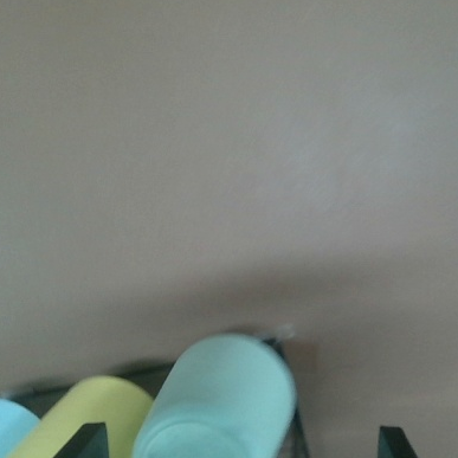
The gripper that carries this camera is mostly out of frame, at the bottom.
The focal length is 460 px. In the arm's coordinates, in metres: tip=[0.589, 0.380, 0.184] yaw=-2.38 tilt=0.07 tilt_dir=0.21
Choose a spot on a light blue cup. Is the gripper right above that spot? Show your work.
Light blue cup: at (213, 431)
Going straight down, the gripper lands at: (267, 360)
Gap right in the image ≈ -0.019 m
Gap up in the image ≈ -0.013 m
Image right, in the arm's axes = (cos(yaw), sin(yaw)) = (cos(-2.38), sin(-2.38)) = (-0.724, -0.690)
Image up, in the arm's axes = (-sin(yaw), cos(yaw)) = (0.690, -0.724)
Move = gap right × image right + gap up × image up = -0.019 × (-0.724, -0.690) + (-0.013) × (0.690, -0.724) = (0.005, 0.023) m
New position = tip + move = (0.589, 0.380) + (0.005, 0.023) = (0.594, 0.403) m
Length of the move = √(0.005² + 0.023²) = 0.024 m
Lined up (within 0.02 m)? 0.024 ≥ 0.02, so no
